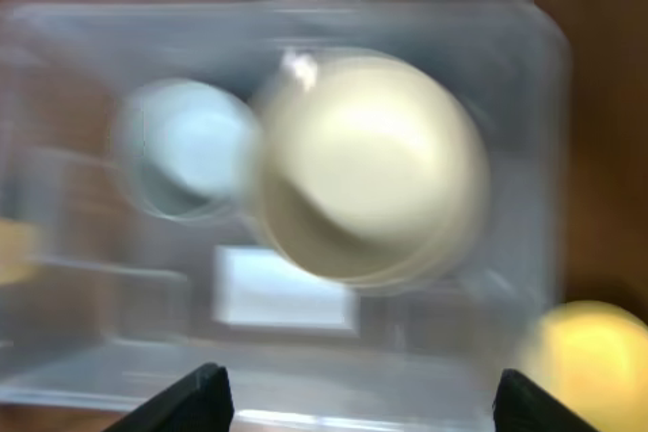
Report the distance the container at 133,306 lies ahead of the fingertips along the gripper's heading. Measure in centimetres. A rough figure will do.
I'd say 29 cm.
Which side of the fingers is the container at 133,306 on, and how far over (centimetres)? A rough figure will do.
For the container at 133,306: 22 cm left.
